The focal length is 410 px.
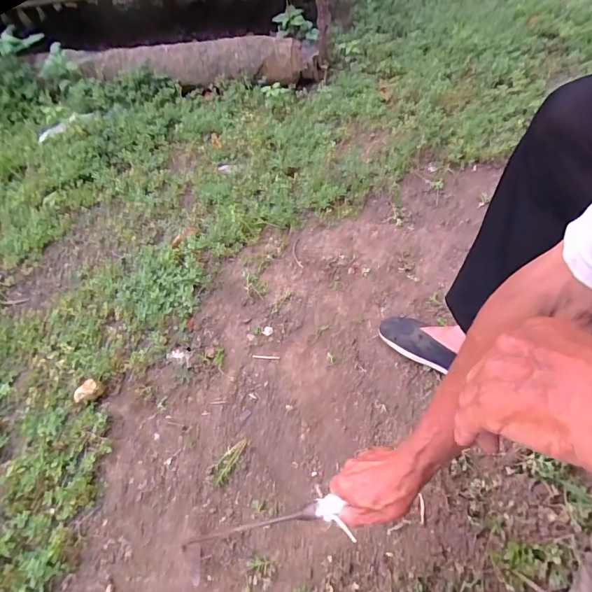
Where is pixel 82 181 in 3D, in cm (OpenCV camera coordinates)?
(-67.6, -36.2, 129.1)

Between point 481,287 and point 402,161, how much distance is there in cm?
71.9

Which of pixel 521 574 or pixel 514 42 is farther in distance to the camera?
pixel 514 42

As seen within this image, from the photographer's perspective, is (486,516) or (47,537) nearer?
(486,516)

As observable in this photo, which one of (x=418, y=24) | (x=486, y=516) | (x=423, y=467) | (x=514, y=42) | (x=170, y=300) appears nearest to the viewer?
(x=423, y=467)

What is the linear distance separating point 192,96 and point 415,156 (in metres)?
0.926

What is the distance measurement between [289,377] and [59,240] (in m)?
0.805

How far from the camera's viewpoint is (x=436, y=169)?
1.204 metres

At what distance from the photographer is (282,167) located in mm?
1204

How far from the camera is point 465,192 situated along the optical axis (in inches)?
44.32

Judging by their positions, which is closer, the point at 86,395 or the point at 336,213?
the point at 86,395

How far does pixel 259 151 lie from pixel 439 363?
33.87 inches

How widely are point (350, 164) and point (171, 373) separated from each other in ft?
2.383

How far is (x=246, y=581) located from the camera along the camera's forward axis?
1.967 ft

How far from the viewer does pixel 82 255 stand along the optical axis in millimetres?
1103

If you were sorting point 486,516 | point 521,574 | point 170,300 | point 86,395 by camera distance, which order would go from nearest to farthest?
point 521,574, point 486,516, point 86,395, point 170,300

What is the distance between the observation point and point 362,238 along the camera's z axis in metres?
1.035

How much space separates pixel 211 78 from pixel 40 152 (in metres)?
0.676

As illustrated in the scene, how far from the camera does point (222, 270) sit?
100.8cm

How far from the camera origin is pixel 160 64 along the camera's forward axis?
159.3cm

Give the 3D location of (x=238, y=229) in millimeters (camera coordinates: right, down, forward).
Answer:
(-148, -169, 1046)

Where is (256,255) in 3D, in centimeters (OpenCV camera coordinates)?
(-9.9, -10.2, 102.0)

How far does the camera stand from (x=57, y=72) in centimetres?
157.3
